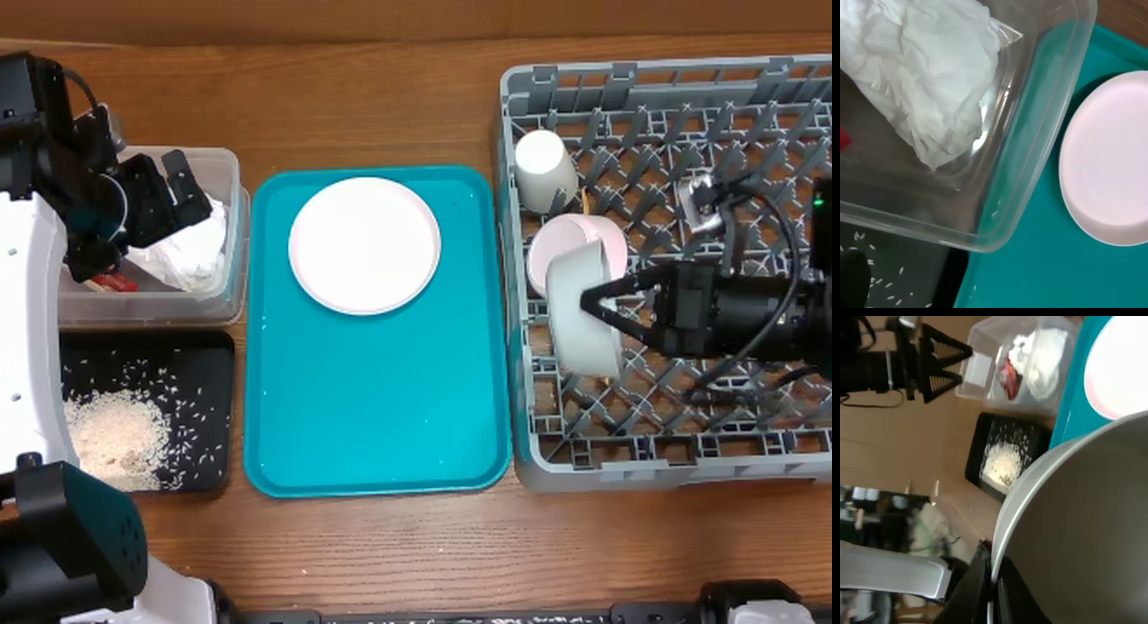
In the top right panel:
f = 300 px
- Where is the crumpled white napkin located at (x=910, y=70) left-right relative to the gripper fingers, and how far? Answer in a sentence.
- Laterally, the crumpled white napkin located at (x=910, y=70) lies away from the gripper tips by 0.075m left.
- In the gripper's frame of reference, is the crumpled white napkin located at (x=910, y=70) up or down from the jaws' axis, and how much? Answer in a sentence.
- In the gripper's own frame, the crumpled white napkin located at (x=910, y=70)'s up/down displacement from the approach line is 0.036m up.
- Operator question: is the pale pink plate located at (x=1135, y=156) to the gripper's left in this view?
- no
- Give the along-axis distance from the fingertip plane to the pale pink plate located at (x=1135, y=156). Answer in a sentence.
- The remaining forward travel before the fingers are even with the pale pink plate located at (x=1135, y=156) is 0.232m.
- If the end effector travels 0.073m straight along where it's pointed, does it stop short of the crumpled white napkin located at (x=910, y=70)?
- yes
